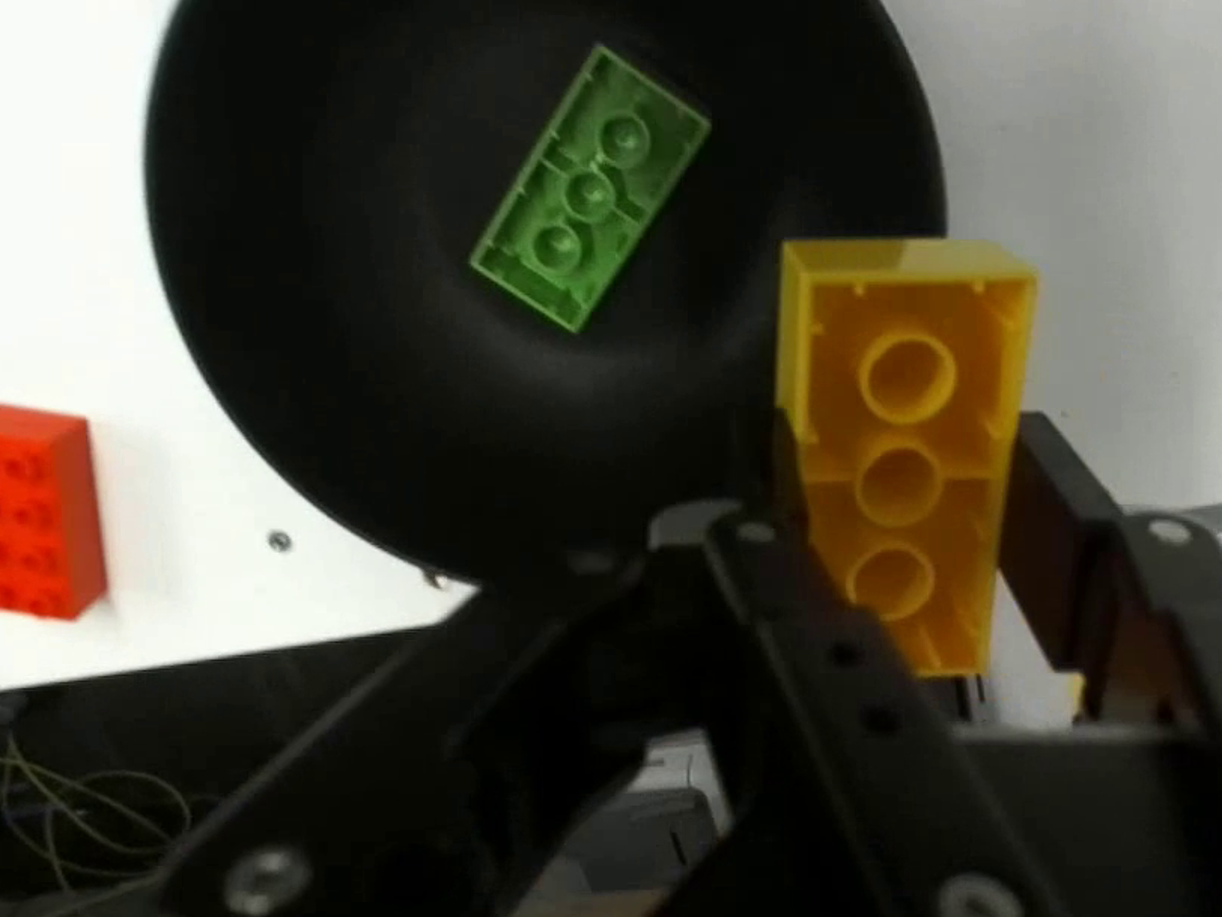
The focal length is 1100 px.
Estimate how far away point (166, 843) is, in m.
1.37
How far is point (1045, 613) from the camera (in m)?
0.15
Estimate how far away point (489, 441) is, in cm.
29.5
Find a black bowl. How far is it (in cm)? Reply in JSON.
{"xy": [357, 270], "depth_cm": 28.9}
